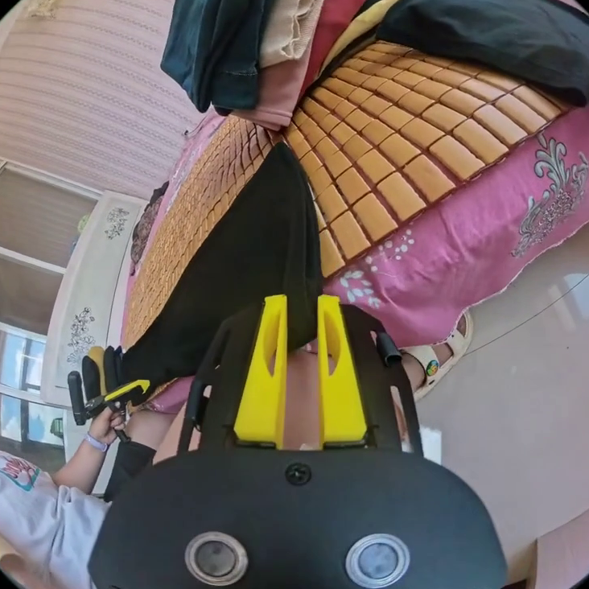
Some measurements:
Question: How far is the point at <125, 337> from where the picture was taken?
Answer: 128.1 cm

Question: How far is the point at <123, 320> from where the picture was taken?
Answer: 151.1 cm

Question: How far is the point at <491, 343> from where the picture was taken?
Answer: 48.4 cm

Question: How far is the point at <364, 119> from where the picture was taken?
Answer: 21.3 cm

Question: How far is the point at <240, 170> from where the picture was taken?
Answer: 43.1 cm

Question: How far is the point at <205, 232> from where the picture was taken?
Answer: 47.3 cm

